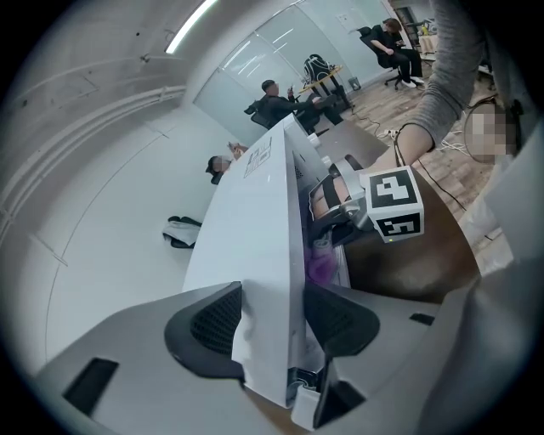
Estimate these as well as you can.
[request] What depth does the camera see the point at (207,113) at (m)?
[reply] Approximately 2.449 m.
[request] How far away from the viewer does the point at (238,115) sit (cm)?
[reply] Roughly 256.7 cm.
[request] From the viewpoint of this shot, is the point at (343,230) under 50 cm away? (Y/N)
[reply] Y
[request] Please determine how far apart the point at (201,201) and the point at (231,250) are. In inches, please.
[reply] Straight line: 80.4 in.
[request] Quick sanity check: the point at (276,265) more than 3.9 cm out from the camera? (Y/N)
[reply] Y
